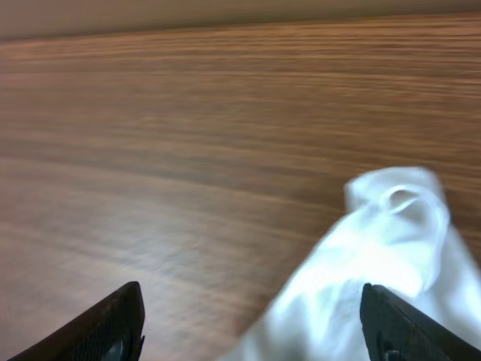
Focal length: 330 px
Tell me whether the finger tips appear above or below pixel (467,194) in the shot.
Below
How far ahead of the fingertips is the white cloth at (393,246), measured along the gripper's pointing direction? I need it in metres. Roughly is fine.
Approximately 0.02 meters
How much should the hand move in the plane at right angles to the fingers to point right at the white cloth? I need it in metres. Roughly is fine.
Right by 0.05 meters / up by 0.00 meters
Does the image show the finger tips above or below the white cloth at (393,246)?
Below
